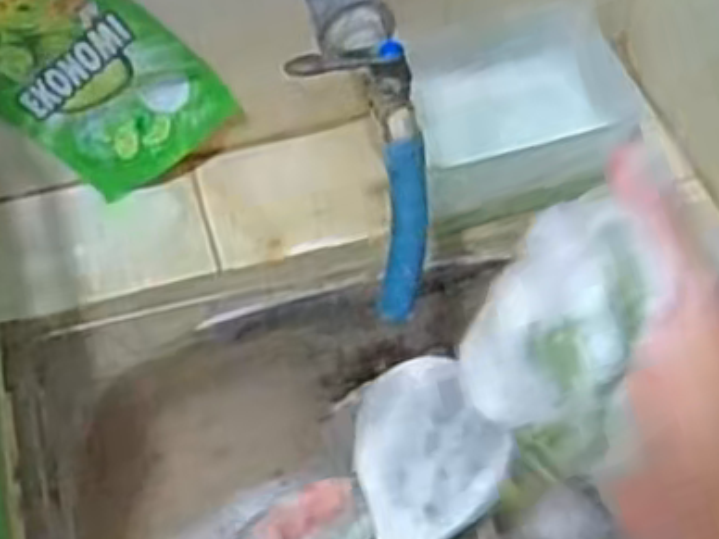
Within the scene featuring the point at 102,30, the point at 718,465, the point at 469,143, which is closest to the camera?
the point at 718,465

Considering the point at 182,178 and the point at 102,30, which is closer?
the point at 102,30

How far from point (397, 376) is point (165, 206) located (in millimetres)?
357

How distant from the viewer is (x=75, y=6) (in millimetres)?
688

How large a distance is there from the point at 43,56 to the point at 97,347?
18.5cm

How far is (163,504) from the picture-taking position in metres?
0.792

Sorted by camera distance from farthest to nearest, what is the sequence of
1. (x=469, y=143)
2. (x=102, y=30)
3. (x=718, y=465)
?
1. (x=469, y=143)
2. (x=102, y=30)
3. (x=718, y=465)

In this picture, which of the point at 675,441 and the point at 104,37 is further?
the point at 104,37

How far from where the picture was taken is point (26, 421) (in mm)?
713

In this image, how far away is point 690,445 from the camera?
15.50 inches

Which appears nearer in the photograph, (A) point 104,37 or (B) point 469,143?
(A) point 104,37

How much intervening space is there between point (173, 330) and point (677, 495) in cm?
42.3

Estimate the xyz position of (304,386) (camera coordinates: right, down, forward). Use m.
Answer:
(-0.038, 0.080, 0.818)

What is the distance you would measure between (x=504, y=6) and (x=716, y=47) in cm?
14.4

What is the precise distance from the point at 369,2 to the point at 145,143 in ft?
0.819

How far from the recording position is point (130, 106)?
0.762 metres

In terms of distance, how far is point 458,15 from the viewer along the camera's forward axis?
0.794m

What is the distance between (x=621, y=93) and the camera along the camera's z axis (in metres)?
0.819

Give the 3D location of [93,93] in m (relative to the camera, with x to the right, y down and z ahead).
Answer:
(-0.171, -0.113, 0.746)

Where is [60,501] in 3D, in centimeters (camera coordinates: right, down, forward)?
(-17.3, 13.3, 68.6)

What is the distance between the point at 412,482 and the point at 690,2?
0.428 m

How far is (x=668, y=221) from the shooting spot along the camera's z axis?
1.316 feet

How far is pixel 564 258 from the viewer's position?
0.411 meters
